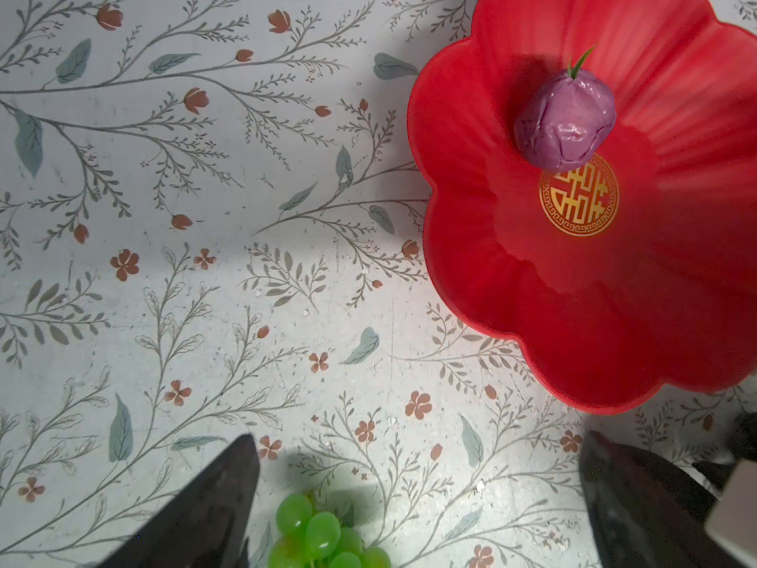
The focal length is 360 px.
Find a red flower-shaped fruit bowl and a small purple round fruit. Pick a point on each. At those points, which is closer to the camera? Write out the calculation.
Red flower-shaped fruit bowl: pixel (627, 263), depth ≈ 25.3 cm
Small purple round fruit: pixel (567, 119), depth ≈ 20.4 cm
Depths: 20.4 < 25.3
Answer: small purple round fruit
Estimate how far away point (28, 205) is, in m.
0.21
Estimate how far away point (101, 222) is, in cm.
21.8
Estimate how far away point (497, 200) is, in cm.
24.6
